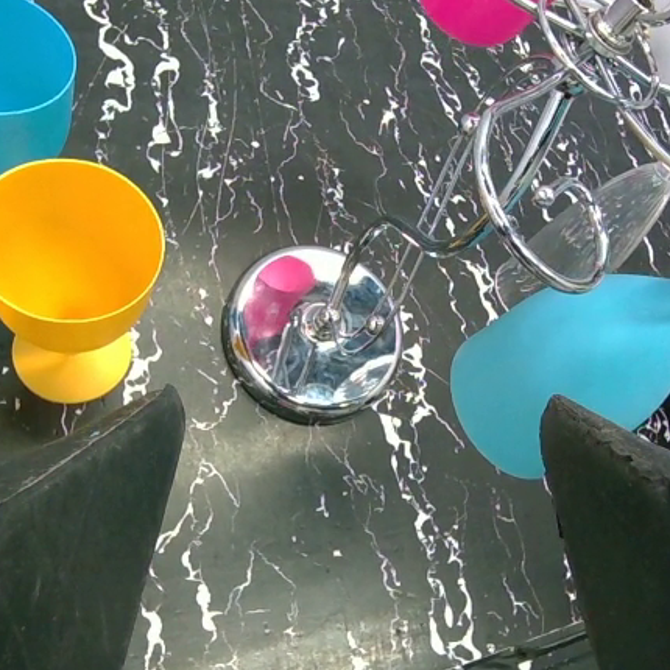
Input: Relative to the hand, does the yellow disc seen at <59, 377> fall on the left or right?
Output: Looks like left.
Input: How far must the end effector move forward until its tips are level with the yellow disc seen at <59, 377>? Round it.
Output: The yellow disc seen at <59, 377> is 15 centimeters ahead.
